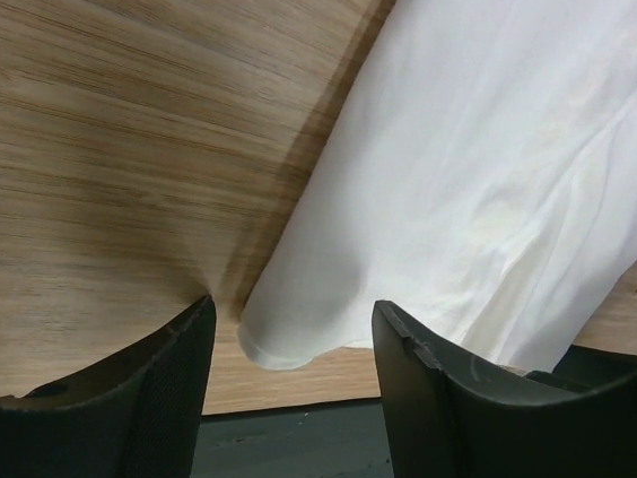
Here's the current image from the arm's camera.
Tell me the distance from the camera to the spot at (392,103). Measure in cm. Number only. 13.1
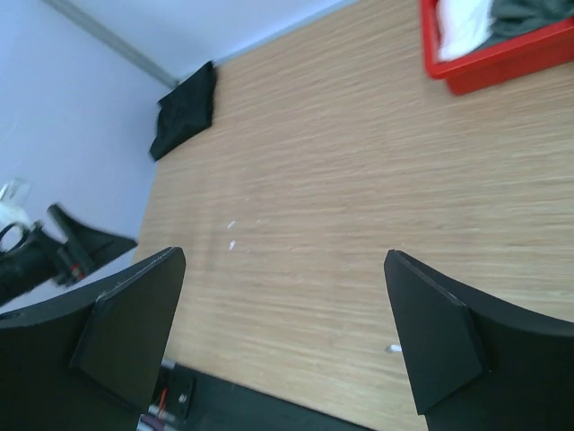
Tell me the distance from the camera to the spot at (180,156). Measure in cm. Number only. 85.7
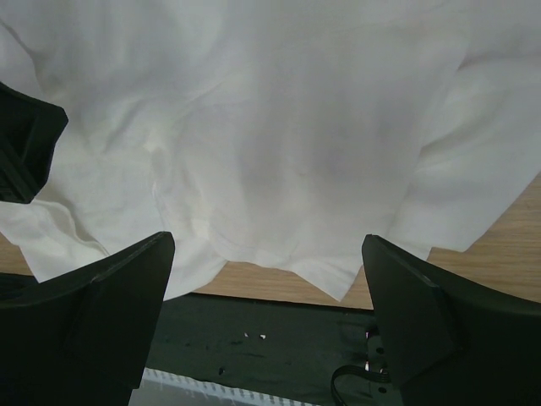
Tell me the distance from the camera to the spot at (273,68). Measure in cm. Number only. 20.8
